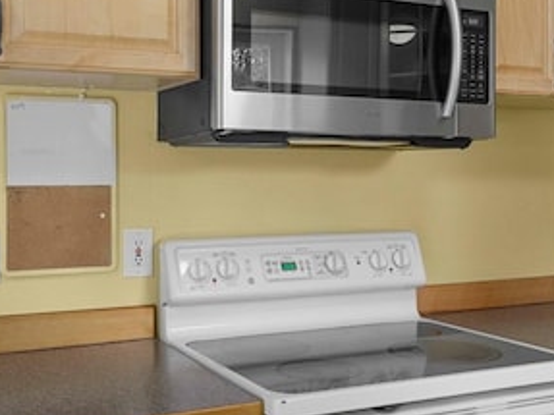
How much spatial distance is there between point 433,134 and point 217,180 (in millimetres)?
554

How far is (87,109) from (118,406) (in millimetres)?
766

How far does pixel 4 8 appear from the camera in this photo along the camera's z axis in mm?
1365

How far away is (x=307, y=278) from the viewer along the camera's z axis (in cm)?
191

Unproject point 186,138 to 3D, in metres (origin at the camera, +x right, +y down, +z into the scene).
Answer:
(-0.21, -0.16, 1.69)

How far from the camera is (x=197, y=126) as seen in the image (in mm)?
1589

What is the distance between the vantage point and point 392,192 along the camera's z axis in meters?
2.17

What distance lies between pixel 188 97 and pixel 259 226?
48cm

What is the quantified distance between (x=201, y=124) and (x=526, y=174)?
125 centimetres

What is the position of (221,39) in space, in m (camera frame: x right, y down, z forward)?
(-0.11, -0.33, 1.48)

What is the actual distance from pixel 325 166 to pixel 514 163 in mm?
668

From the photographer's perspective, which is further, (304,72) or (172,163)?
(172,163)

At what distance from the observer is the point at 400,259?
6.76 ft

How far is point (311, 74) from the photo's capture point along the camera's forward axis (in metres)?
1.58

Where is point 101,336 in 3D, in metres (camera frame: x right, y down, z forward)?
(-0.42, 0.31, 1.77)

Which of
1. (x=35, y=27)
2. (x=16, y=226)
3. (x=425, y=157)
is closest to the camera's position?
(x=35, y=27)

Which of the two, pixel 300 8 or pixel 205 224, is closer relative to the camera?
pixel 300 8

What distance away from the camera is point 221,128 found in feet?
4.88

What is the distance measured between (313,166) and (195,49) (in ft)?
2.06

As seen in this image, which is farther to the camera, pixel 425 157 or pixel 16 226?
pixel 425 157

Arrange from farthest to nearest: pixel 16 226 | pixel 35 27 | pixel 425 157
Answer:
pixel 425 157 > pixel 16 226 > pixel 35 27

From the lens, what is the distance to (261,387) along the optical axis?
1388 millimetres

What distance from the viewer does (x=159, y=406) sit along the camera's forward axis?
1288 millimetres
